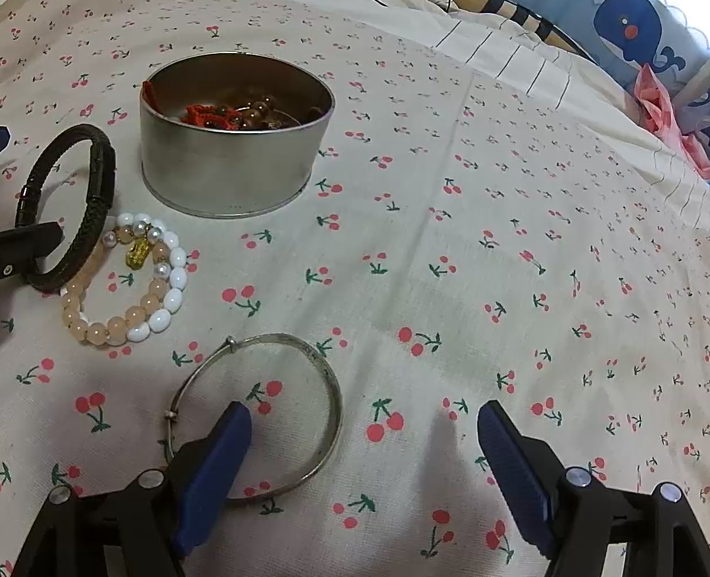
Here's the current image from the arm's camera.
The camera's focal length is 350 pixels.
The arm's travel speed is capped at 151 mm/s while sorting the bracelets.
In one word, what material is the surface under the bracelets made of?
Fabric
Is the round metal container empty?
No, there are beads and some red material inside it.
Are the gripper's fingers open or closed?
The gripper is open, with a wide gap between its two fingers.
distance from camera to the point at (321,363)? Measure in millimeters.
Approximately 130 millimetres.
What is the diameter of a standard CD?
12 centimetres
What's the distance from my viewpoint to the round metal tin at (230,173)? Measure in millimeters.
Approximately 141 millimetres.
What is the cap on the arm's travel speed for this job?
The arm's travel speed is capped at 151 mm/s.
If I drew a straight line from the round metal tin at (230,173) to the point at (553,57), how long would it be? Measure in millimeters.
Approximately 847 millimetres.
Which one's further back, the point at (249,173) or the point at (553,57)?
The point at (553,57).
